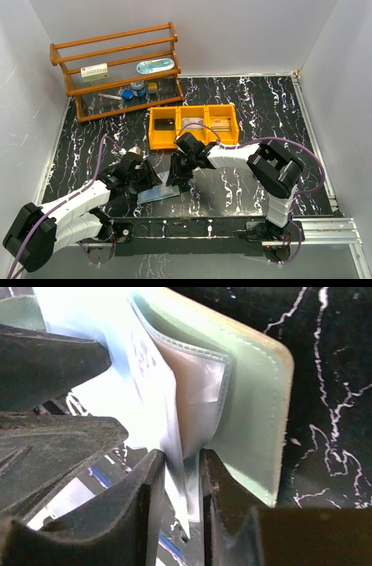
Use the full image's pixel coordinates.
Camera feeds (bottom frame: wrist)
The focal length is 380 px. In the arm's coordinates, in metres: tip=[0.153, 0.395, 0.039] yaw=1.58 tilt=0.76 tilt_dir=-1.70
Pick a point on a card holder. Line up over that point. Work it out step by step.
Card holder: pixel (255, 408)
Where the gripper would land: (181, 455)
Offset right in the picture ~ 0.020 m
Offset up in the picture ~ 0.027 m
Picture right, in the arm's axes = (cos(yaw), sin(yaw)) = (cos(1.58), sin(1.58)) = (-0.009, 1.000)
Picture up, in the arm's axes = (-sin(yaw), cos(yaw)) = (-1.000, -0.009)
Move = offset right * picture right + offset up * picture up = 0.020 * (-0.009, 1.000) + 0.027 * (-1.000, -0.009) = (-0.027, 0.020) m
New position = tip + move = (0.153, 0.395) + (-0.027, 0.020) = (0.126, 0.415) m
Distance to move = sqrt((-0.027)**2 + 0.020**2) = 0.034 m
Lined up before the move (within 0.02 m)? 0.034 >= 0.02, so no
